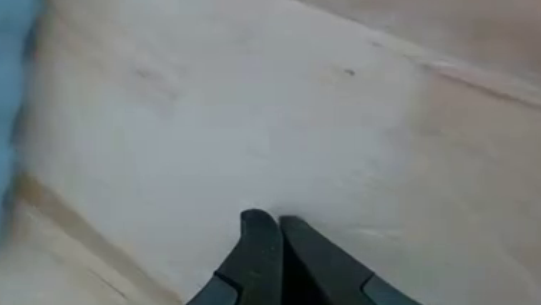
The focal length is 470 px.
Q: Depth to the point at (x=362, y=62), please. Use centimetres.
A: The camera is 10.2 centimetres from the point at (x=362, y=62).
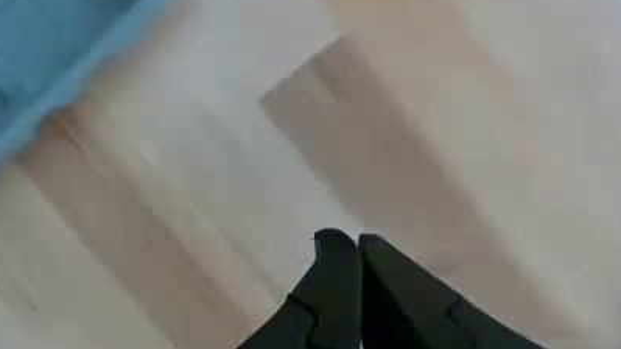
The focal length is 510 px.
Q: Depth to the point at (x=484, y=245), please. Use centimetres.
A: The camera is 20.9 centimetres from the point at (x=484, y=245).
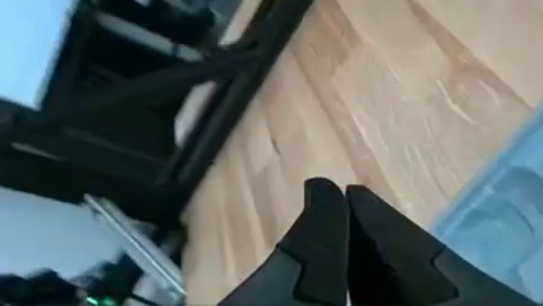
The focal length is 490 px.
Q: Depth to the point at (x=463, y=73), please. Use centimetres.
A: The camera is 26.0 centimetres from the point at (x=463, y=73).
